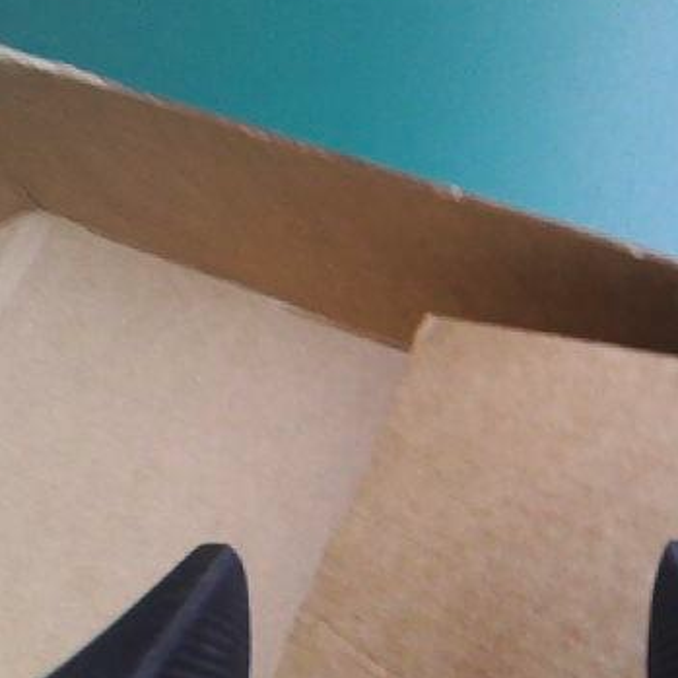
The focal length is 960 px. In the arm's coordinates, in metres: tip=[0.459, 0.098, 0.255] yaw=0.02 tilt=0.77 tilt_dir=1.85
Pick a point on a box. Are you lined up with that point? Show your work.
Box: at (144, 426)
Going straight down, the gripper lands at: (526, 658)
Offset right in the picture ≈ -0.148 m
Offset up in the picture ≈ 0.087 m
Picture right, in the arm's axes = (cos(yaw), sin(yaw)) = (cos(0.02), sin(0.02)) = (1.000, 0.020)
Picture up, in the arm's axes = (-sin(yaw), cos(yaw)) = (-0.020, 1.000)
Move = offset right × picture right + offset up × picture up = -0.148 × (1.000, 0.020) + 0.087 × (-0.020, 1.000) = (-0.150, 0.084) m
New position = tip + move = (0.459, 0.098) + (-0.150, 0.084) = (0.309, 0.182) m
Length of the move = √((-0.150)² + 0.084²) = 0.172 m
Lined up (within 0.02 m)? 0.172 ≥ 0.02, so no
